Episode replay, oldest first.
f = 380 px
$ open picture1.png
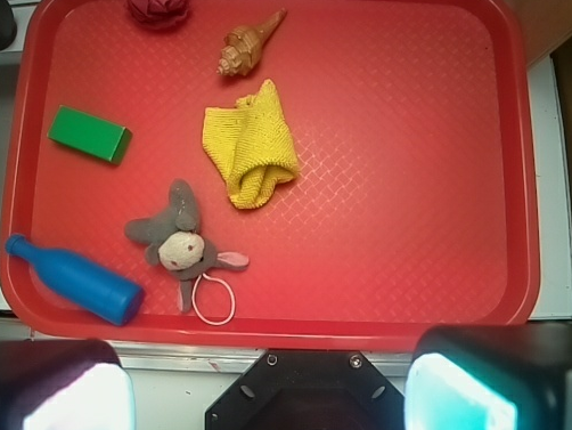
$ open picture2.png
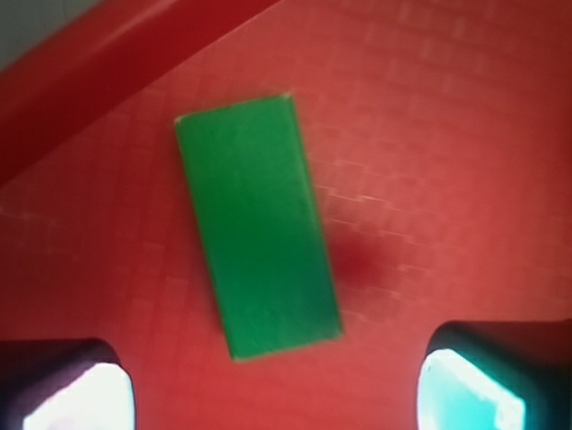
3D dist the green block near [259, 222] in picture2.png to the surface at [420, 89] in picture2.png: 6.1 cm
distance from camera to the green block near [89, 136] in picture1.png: 28.0 cm
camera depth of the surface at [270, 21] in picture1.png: 30.7 cm
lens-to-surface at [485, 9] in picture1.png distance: 31.5 cm
